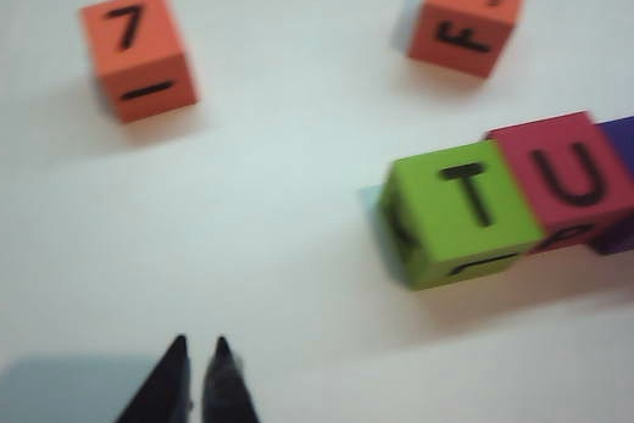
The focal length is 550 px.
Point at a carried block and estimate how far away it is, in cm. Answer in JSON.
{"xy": [456, 211], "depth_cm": 24.4}
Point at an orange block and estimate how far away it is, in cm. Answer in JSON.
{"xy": [470, 10], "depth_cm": 30.2}
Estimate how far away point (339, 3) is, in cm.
37.6
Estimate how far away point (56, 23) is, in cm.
38.1
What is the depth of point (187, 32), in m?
0.371
